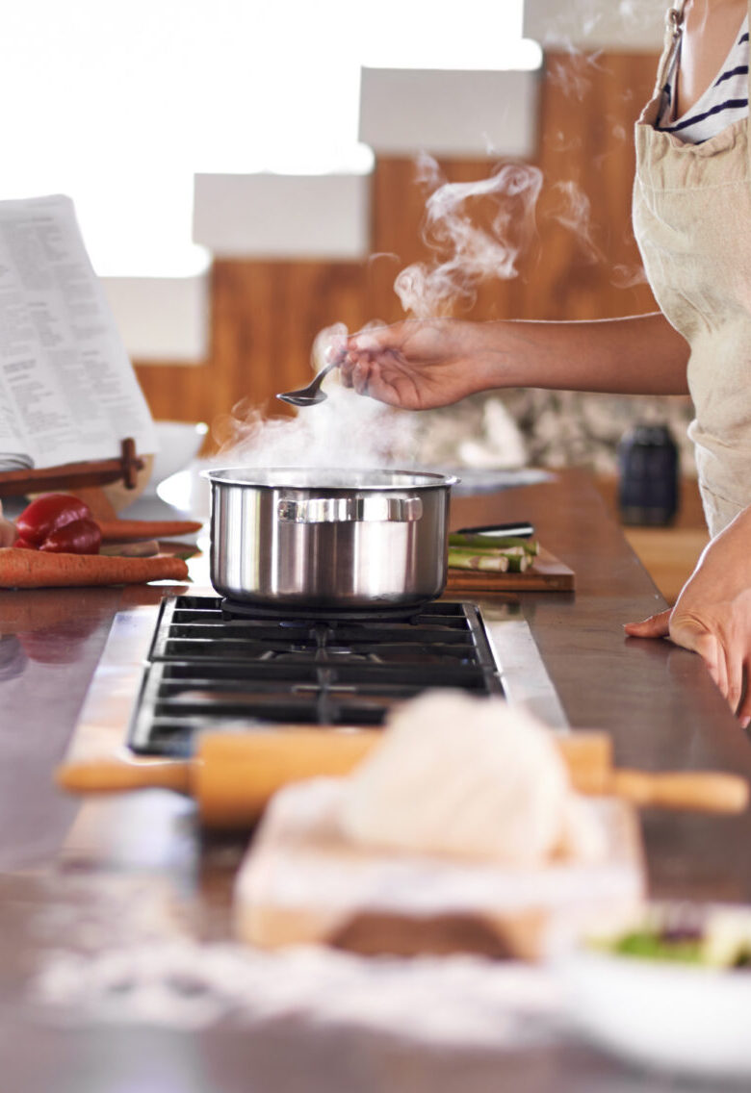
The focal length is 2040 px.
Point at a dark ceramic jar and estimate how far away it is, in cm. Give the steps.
Location: (647, 475)
Edge pixels: (647, 524), (648, 425)
Size in the image = sqrt((648 - 647)^2 + (524 - 425)^2) = 99 px
Real size: about 16.1 cm
Depth = focal length * real size / size in the image = 2040 * 16.1 / 99 = 331.8 cm
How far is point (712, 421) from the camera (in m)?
1.988
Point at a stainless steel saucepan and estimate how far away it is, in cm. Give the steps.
Location: (329, 538)
Edge pixels: (211, 536), (445, 540)
Size in the image = sqrt((445 - 211)^2 + (540 - 536)^2) = 234 px
Real size: about 18.0 cm
Depth = focal length * real size / size in the image = 2040 * 18.0 / 234 = 156.9 cm
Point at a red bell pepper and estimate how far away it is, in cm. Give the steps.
Location: (59, 525)
Edge pixels: (17, 519), (101, 533)
Size in the image = sqrt((101 - 17)^2 + (533 - 519)^2) = 85 px
Real size: about 7.8 cm
Depth = focal length * real size / size in the image = 2040 * 7.8 / 85 = 187.2 cm
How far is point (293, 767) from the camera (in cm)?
122.5
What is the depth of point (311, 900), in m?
1.128
